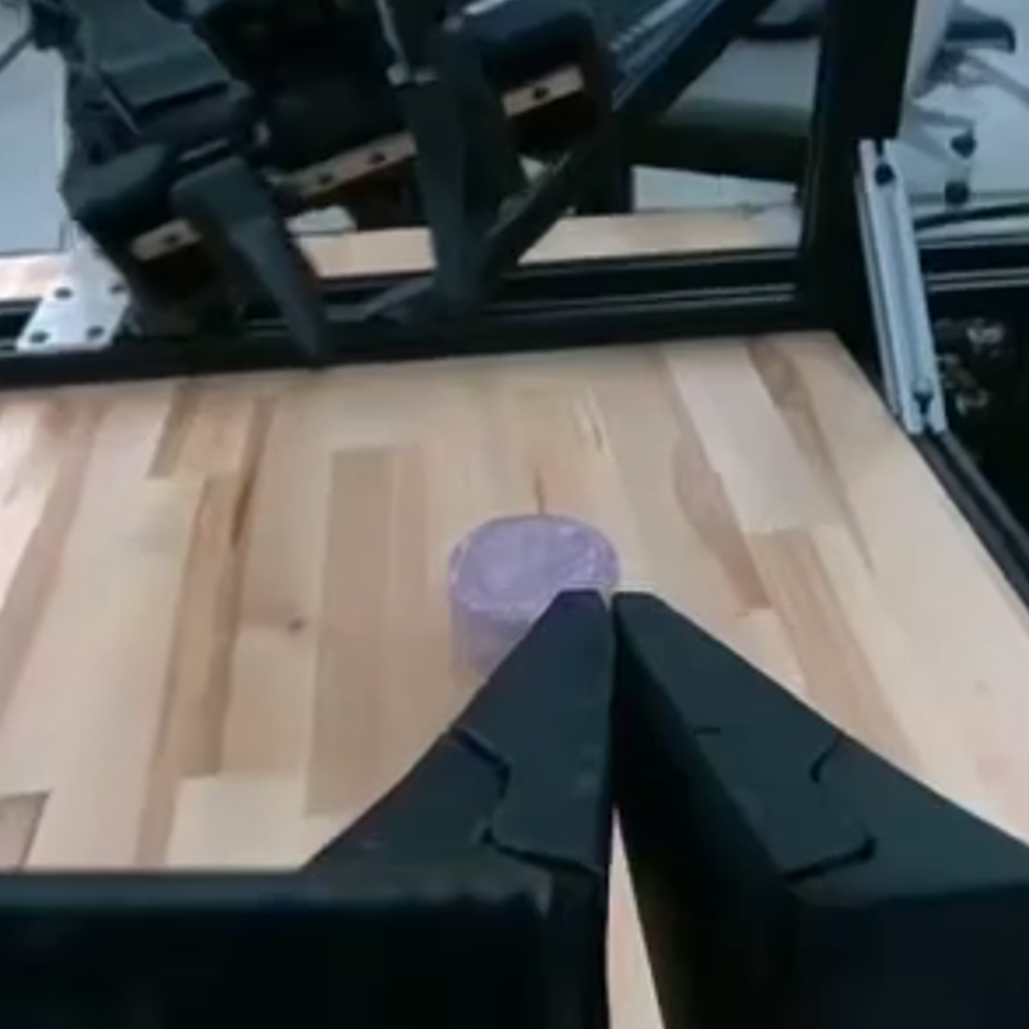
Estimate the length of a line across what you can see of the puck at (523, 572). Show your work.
Actual span ≈ 6.5 cm
Edges: (453, 619), (596, 525)
Apparent span = sqrt((596 - 453)^2 + (619 - 525)^2) = 171 px
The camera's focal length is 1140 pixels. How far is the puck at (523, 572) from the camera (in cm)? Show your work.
Distance from the camera = focal length * actual span / apparent span = 1140 * 6.5 / 171 = 43.3 cm
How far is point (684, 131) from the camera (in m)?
0.774
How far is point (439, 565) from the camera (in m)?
0.470
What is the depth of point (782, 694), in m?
0.082
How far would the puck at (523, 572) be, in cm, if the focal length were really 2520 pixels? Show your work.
Distance from the camera = focal length * actual span / apparent span = 2520 * 6.5 / 171 = 95.8 cm
